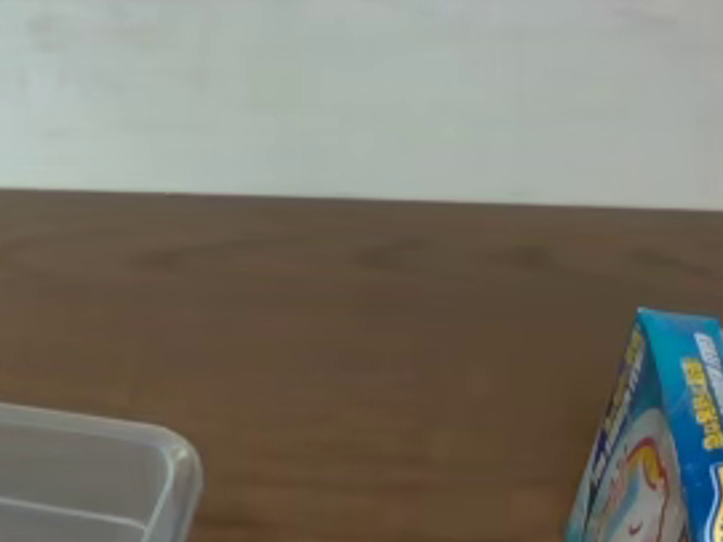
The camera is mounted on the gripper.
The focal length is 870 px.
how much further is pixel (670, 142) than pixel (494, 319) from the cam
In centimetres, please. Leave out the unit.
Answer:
12.1
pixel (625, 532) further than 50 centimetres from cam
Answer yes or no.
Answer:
no
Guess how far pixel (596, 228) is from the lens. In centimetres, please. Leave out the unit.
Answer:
60.0
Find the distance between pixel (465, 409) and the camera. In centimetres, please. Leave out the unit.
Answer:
41.1
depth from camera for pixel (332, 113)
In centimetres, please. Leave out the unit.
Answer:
59.5
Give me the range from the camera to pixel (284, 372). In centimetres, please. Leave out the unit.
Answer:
42.8
